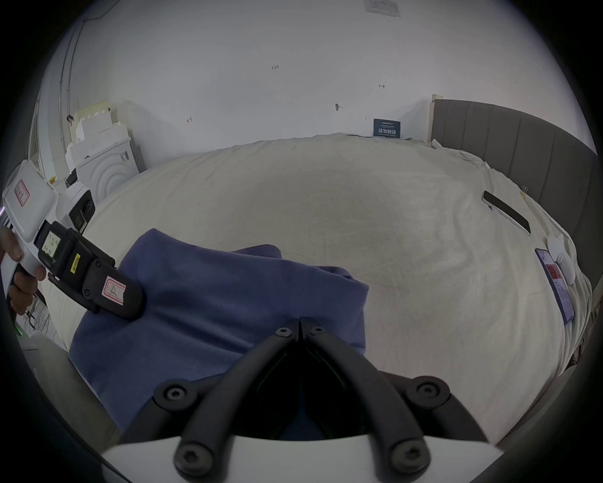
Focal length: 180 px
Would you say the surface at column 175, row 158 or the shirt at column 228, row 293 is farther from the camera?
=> surface at column 175, row 158
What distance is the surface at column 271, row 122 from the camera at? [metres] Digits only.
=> 0.910
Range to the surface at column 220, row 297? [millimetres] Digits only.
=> 137
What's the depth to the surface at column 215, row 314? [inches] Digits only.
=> 5.2
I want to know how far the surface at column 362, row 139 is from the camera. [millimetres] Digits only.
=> 727
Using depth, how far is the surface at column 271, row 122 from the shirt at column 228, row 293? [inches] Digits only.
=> 43.0
